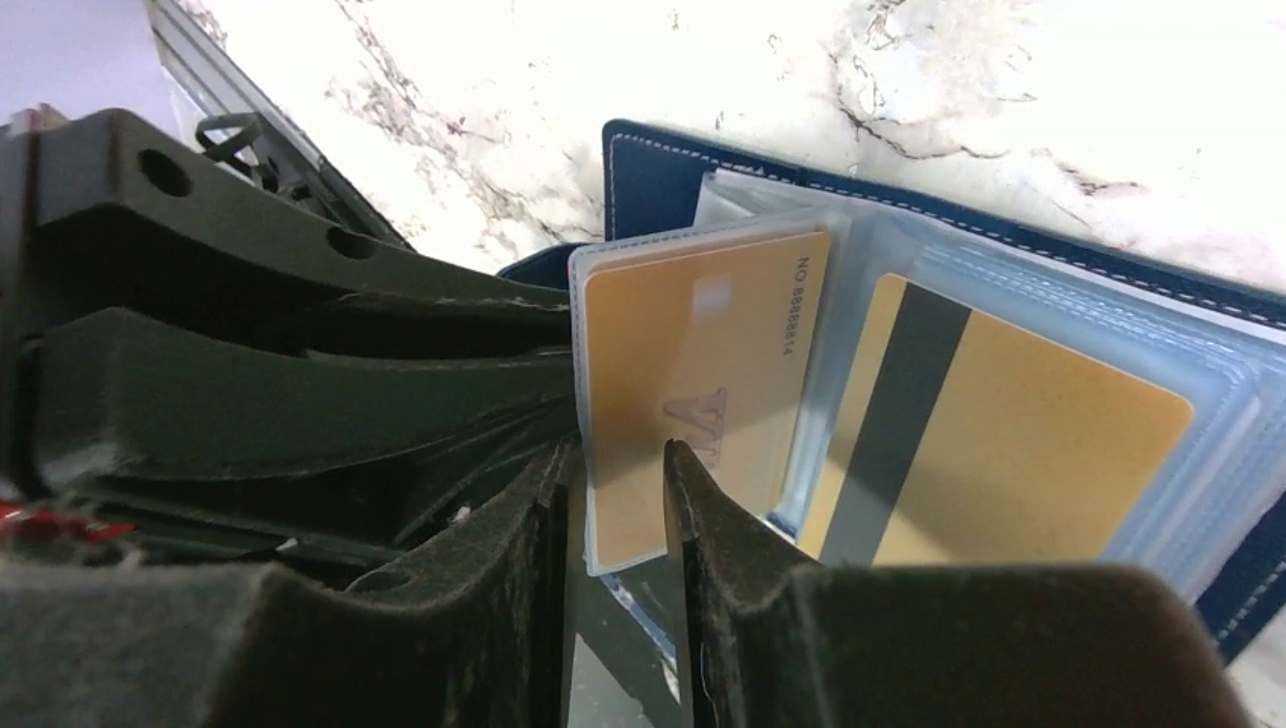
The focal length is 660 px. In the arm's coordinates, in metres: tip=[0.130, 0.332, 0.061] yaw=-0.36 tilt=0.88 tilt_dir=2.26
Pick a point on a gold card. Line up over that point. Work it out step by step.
Gold card: at (698, 319)
Where the gripper would land: (623, 451)
Offset right in the picture ≈ 0.011 m
Offset up in the picture ≈ 0.032 m
Picture right, in the arm's axes = (cos(yaw), sin(yaw)) = (cos(-0.36), sin(-0.36)) = (0.936, -0.352)
Picture up, in the arm's axes = (-sin(yaw), cos(yaw)) = (0.352, 0.936)
Move = offset right × picture right + offset up × picture up = 0.011 × (0.936, -0.352) + 0.032 × (0.352, 0.936) = (0.022, 0.026) m
New position = tip + move = (0.130, 0.332) + (0.022, 0.026) = (0.152, 0.358) m
Length of the move = √(0.022² + 0.026²) = 0.034 m
Lined up already (within 0.02 m)? 0.034 ≥ 0.02, so no
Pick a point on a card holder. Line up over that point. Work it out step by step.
Card holder: at (658, 163)
Where the gripper would land: (623, 451)
Offset right in the picture ≈ -0.032 m, ignoring height (the point only appears right of the landing spot because of the viewpoint)
Offset up in the picture ≈ 0.054 m
Picture right, in the arm's axes = (cos(yaw), sin(yaw)) = (cos(-0.36), sin(-0.36)) = (0.936, -0.352)
Picture up, in the arm's axes = (-sin(yaw), cos(yaw)) = (0.352, 0.936)
Move = offset right × picture right + offset up × picture up = -0.032 × (0.936, -0.352) + 0.054 × (0.352, 0.936) = (-0.011, 0.062) m
New position = tip + move = (0.130, 0.332) + (-0.011, 0.062) = (0.119, 0.394) m
Length of the move = √((-0.011)² + 0.062²) = 0.063 m
Lined up already (within 0.02 m)? 0.063 ≥ 0.02, so no
